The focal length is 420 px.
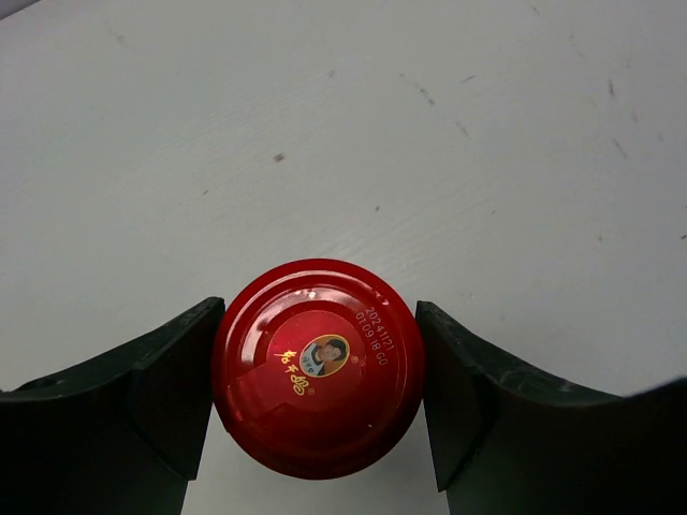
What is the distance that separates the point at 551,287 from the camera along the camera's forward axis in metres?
0.260

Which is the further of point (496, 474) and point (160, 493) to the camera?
point (160, 493)

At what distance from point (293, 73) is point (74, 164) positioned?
169 mm

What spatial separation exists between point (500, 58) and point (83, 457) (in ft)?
1.066

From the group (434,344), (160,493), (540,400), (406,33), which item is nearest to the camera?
(540,400)

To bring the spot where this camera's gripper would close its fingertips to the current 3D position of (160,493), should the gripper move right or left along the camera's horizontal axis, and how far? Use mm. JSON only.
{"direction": "left", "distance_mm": 33}

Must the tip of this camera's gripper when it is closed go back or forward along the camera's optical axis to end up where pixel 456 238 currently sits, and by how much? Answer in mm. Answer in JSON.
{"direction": "forward", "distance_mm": 120}

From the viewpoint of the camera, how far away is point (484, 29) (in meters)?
0.297

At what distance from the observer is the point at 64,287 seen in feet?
0.919

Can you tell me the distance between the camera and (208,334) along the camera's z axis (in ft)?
0.407

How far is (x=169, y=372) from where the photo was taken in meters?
0.096

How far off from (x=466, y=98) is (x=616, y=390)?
0.680ft

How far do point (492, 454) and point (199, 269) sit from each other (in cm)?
23.7

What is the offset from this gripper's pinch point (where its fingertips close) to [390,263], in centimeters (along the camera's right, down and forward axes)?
(4.0, -1.6, 12.0)

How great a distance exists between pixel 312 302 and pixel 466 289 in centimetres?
16.4

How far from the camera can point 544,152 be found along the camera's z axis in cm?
27.7

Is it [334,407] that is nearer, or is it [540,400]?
[540,400]

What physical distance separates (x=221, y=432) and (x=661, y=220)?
1.002 ft

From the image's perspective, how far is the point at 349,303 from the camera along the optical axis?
0.126 meters

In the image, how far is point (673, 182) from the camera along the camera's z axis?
267mm

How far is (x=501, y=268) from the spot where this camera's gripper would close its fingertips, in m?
0.159

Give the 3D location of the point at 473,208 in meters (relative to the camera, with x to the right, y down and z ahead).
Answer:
(0.090, -0.034, 0.273)

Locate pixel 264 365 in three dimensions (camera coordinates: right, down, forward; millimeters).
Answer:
(-20, 29, 120)

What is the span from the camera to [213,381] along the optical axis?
0.120 meters

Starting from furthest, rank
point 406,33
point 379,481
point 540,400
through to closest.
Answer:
point 406,33 → point 379,481 → point 540,400

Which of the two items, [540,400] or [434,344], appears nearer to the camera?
[540,400]

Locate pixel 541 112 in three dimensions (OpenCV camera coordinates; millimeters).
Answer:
(139, -101, 283)
